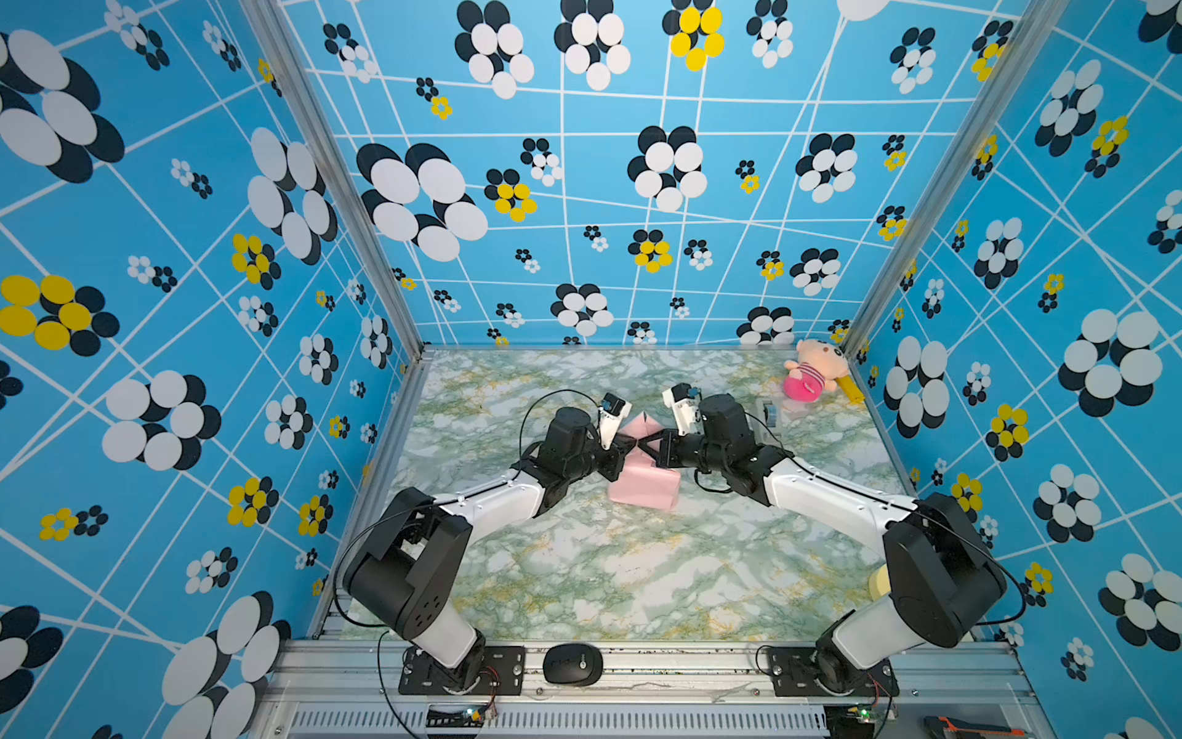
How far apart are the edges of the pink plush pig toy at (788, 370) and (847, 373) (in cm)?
15.2
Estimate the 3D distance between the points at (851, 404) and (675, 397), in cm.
57.7
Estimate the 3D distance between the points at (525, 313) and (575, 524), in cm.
57.1
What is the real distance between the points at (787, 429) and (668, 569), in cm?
44.3
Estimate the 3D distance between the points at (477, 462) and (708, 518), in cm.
51.5
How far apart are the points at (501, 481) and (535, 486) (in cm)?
5.1
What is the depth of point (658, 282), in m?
1.118
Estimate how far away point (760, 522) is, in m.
0.921
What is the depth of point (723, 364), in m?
1.196
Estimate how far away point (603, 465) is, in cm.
79.2
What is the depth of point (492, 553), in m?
0.882
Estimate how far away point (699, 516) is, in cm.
93.1
